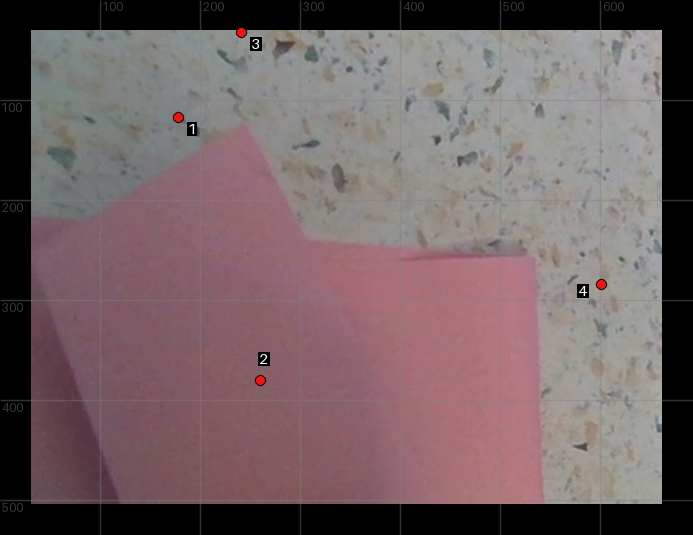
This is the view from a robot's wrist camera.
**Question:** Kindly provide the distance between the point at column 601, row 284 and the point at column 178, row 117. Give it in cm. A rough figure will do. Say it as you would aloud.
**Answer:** Seven centimetres.

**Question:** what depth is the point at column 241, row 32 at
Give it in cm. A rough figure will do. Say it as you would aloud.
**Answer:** Nine centimetres.

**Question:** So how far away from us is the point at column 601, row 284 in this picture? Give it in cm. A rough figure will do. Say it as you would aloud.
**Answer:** Eleven centimetres.

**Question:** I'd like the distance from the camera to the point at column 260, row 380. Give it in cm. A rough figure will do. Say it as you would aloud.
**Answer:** Eight centimetres.

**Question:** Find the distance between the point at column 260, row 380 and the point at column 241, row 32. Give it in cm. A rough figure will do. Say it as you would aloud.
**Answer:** Five centimetres.

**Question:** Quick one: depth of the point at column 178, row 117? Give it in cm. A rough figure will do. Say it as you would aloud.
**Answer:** Nine centimetres.

